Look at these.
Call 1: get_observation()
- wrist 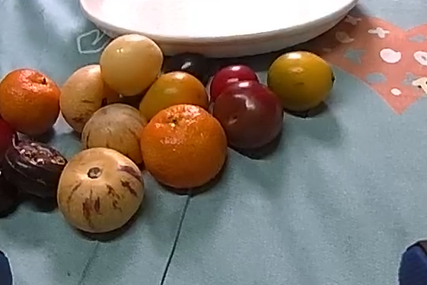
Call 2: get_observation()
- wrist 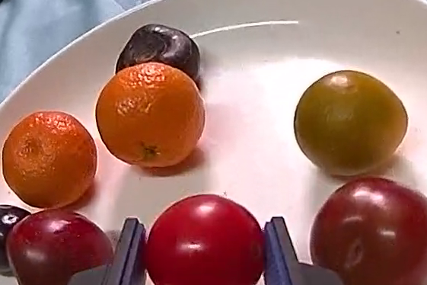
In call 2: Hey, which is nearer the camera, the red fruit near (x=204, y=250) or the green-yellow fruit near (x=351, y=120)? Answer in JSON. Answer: {"value": "red fruit"}
